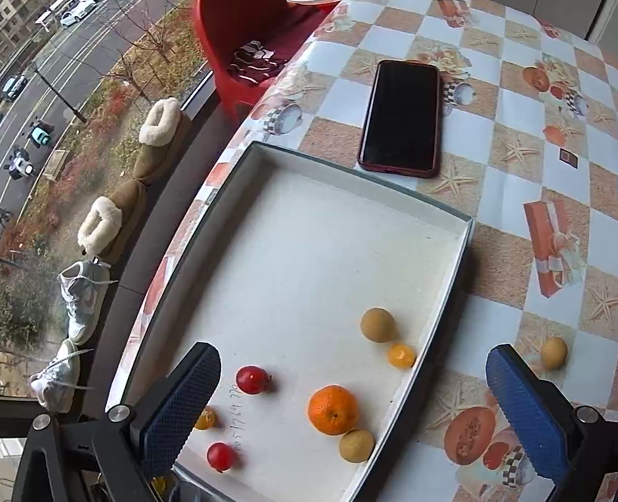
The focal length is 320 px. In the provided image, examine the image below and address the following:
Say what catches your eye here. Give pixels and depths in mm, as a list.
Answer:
- small red tomato (222, 455): 222 mm
- white tray (327, 241): 277 mm
- brownish round fruit (356, 445): 199 mm
- big orange (333, 408): 204 mm

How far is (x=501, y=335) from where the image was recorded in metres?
0.224

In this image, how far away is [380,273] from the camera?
0.853 feet

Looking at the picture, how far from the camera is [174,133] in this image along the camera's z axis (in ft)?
2.689

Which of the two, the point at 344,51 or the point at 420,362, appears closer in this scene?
the point at 420,362

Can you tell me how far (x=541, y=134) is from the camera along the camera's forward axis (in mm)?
271

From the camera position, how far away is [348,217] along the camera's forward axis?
0.922 feet

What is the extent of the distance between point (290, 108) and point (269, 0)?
0.704 metres

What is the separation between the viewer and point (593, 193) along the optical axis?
0.238 meters

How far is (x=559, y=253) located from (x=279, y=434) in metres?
0.298

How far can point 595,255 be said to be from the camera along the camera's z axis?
22.0 cm

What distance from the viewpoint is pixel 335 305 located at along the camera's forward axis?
0.258 metres

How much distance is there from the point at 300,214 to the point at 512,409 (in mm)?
240

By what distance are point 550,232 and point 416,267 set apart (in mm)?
142

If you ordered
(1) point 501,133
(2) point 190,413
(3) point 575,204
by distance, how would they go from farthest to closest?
1. (1) point 501,133
2. (3) point 575,204
3. (2) point 190,413

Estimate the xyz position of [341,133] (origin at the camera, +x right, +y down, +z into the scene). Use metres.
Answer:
(0.032, -0.123, 0.315)

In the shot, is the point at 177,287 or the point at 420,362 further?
the point at 177,287

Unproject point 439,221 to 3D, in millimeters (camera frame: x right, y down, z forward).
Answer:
(109, -25, 252)
